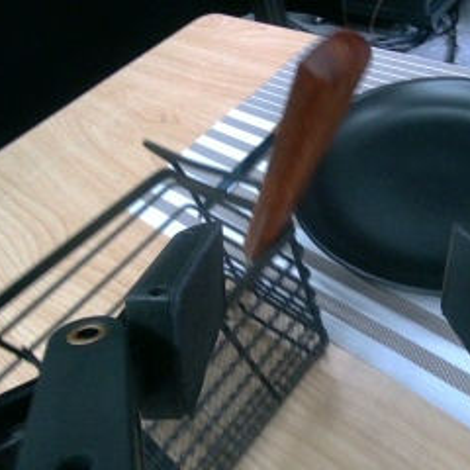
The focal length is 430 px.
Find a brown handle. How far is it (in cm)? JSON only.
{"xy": [331, 67], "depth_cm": 8.4}
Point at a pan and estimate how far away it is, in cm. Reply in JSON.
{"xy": [457, 151], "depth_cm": 32.5}
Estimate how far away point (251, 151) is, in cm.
37.6
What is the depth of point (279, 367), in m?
0.241
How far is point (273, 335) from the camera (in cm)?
26.5
